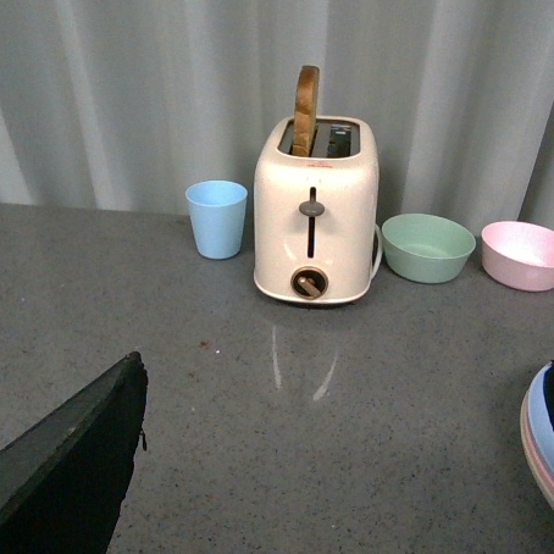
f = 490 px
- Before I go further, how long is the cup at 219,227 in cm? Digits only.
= 10.9
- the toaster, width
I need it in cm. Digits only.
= 12.4
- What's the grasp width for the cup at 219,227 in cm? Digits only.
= 6.6
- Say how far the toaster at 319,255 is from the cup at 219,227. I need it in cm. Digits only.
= 16.7
